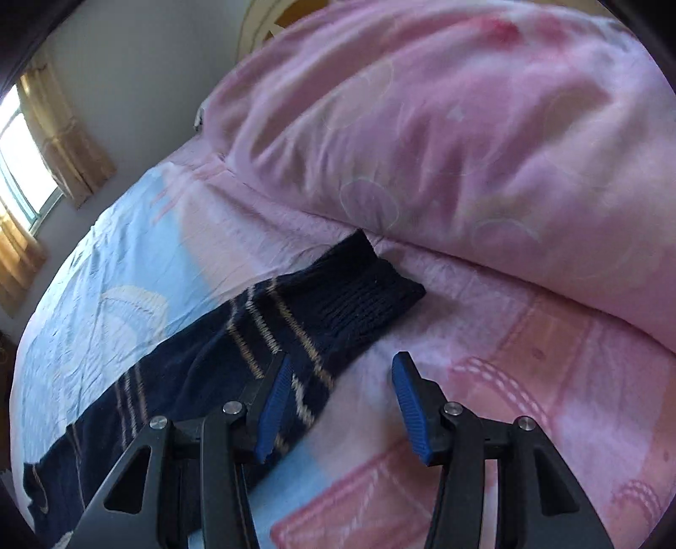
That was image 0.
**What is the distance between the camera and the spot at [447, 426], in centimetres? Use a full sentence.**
Looking through the camera, the spot at [447, 426] is about 6.6 cm away.

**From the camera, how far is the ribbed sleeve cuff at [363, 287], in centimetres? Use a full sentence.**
The ribbed sleeve cuff at [363, 287] is at a depth of 15.7 cm.

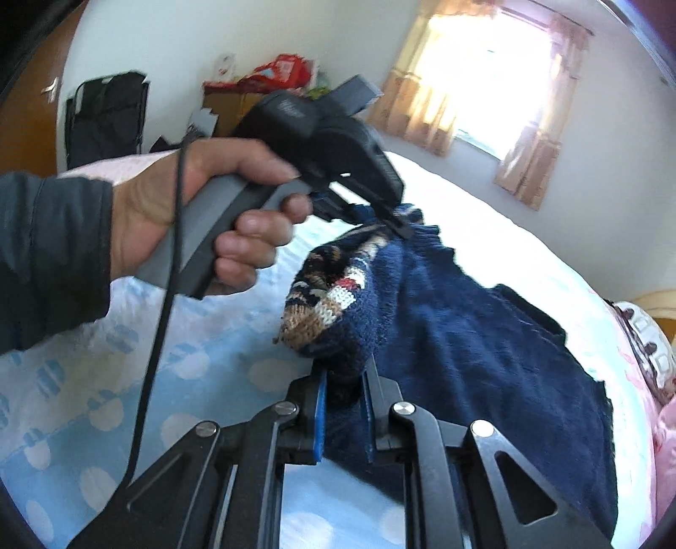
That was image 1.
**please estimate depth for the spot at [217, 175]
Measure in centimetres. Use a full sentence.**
From the look of it, the spot at [217, 175] is 12.2 cm from the camera.

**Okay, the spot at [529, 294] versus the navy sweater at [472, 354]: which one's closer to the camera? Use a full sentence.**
Between the spot at [529, 294] and the navy sweater at [472, 354], the one closer to the camera is the navy sweater at [472, 354].

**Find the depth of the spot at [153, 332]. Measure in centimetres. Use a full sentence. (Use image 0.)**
Along the camera's viewing axis, the spot at [153, 332] is 18.2 cm out.

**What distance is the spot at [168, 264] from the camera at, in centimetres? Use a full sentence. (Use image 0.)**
The depth of the spot at [168, 264] is 23.0 cm.

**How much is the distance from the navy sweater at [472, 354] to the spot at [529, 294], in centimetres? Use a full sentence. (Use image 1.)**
The distance from the navy sweater at [472, 354] to the spot at [529, 294] is 34.0 cm.

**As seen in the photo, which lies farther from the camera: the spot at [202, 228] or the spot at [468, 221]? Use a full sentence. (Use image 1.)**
Seen from the camera, of the spot at [202, 228] and the spot at [468, 221] the further one is the spot at [468, 221].

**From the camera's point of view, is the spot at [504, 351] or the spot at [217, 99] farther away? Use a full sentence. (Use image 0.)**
When the spot at [217, 99] and the spot at [504, 351] are compared by camera distance, the farther is the spot at [217, 99].

